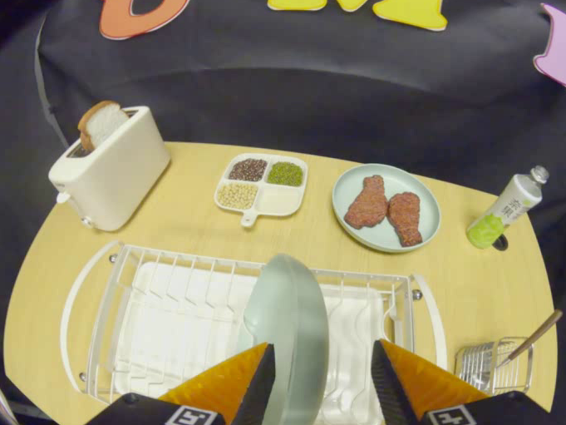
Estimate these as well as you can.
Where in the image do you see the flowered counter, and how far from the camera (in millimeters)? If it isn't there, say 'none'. none
